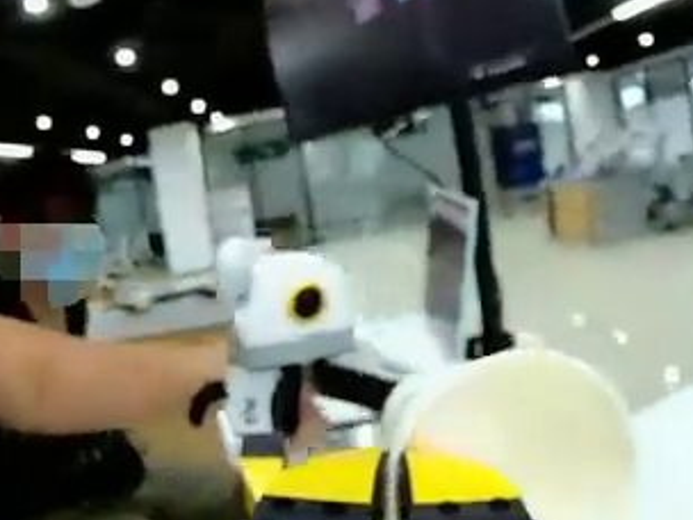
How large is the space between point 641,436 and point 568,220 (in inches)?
198.41

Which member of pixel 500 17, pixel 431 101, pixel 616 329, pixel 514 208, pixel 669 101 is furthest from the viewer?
pixel 514 208

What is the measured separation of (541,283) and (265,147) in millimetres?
4299

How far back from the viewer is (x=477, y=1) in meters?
0.449

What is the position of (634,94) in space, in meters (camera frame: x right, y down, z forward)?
(3.481, -1.996, 4.889)

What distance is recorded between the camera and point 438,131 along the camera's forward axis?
644.3 cm

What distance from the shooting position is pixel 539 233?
595.1 cm

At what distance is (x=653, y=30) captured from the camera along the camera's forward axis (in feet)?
14.731

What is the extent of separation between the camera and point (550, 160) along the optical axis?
567.9 cm

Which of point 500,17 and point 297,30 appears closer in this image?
point 500,17

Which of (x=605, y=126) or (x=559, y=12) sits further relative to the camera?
(x=605, y=126)

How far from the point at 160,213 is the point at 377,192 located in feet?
10.188

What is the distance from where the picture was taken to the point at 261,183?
6.832 meters

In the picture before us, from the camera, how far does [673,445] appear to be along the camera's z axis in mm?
547

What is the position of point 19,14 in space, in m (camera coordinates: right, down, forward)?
(-2.442, -1.724, 2.603)

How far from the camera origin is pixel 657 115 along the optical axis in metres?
4.715

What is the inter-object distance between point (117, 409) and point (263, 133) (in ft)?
21.939

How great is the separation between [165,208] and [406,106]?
6593 mm

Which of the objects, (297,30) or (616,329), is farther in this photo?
(616,329)

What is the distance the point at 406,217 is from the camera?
21.923 ft

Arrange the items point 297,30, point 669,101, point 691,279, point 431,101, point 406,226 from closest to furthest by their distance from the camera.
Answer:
point 431,101
point 297,30
point 691,279
point 669,101
point 406,226

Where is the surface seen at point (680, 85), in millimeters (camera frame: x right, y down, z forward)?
(3865, -2014, 4400)

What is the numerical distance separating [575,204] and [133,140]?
5905mm
